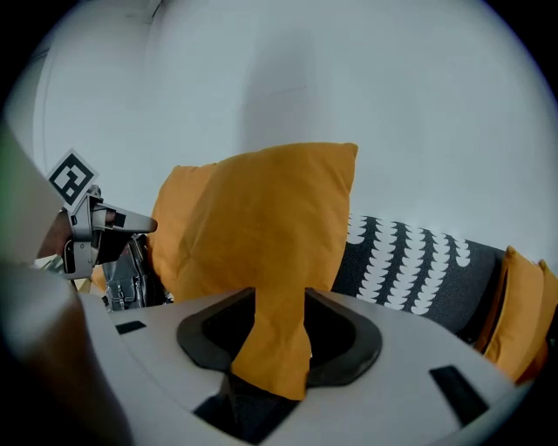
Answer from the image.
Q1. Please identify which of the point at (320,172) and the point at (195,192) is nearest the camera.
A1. Of the point at (195,192) and the point at (320,172), the one nearer the lens is the point at (320,172).

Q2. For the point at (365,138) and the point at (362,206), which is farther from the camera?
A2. Out of the point at (365,138) and the point at (362,206), the one further from the camera is the point at (362,206).

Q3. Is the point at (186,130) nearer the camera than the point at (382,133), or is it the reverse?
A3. Between the point at (186,130) and the point at (382,133), the one closer to the camera is the point at (382,133).

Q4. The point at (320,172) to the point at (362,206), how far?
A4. In the real scene, the point at (320,172) and the point at (362,206) are separated by 0.148 metres, point to point.

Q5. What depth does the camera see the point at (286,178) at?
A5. Relative to the camera, the point at (286,178) sits at a depth of 0.200 metres.

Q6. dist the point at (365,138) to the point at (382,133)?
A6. The direct distance between the point at (365,138) and the point at (382,133) works out to 0.035 metres.

